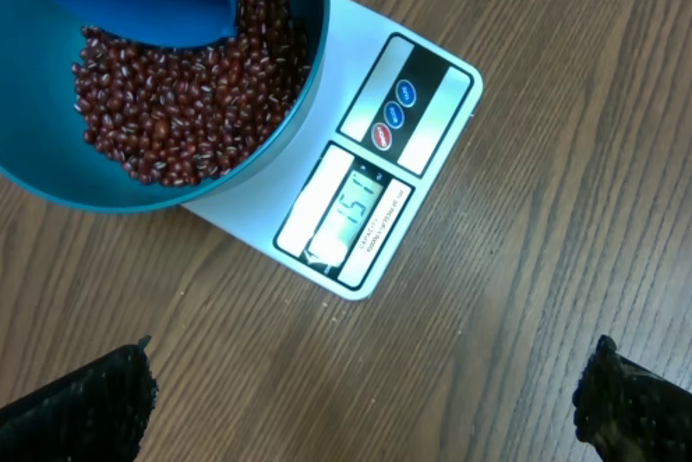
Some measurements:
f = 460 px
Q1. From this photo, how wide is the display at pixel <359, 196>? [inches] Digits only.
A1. 0.8

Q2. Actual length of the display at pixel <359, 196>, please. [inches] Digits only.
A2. 2.1

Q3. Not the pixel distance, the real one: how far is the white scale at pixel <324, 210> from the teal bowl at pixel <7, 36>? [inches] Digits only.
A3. 6.7

